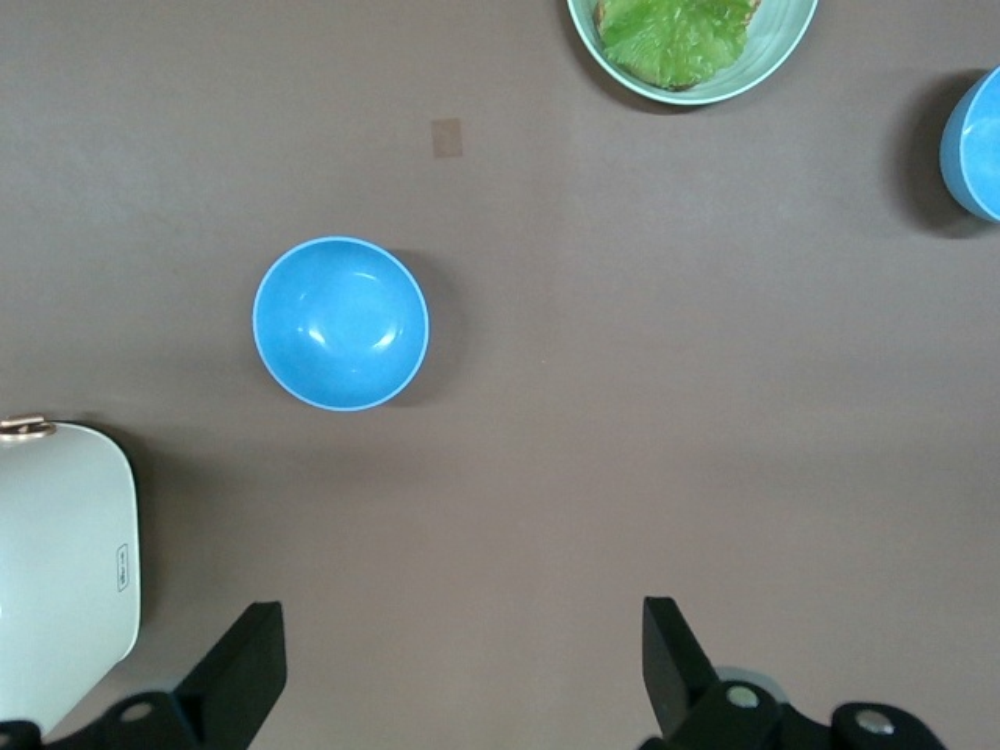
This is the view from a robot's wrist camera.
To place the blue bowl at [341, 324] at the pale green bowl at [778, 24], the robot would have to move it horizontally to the right in the image.
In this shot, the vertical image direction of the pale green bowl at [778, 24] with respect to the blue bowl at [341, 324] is up.
